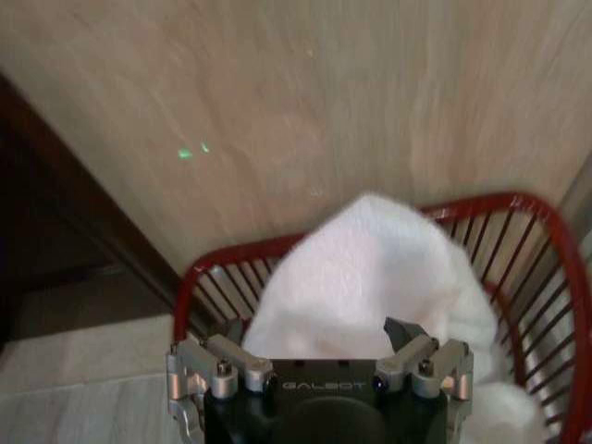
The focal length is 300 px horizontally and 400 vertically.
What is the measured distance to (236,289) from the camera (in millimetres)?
404
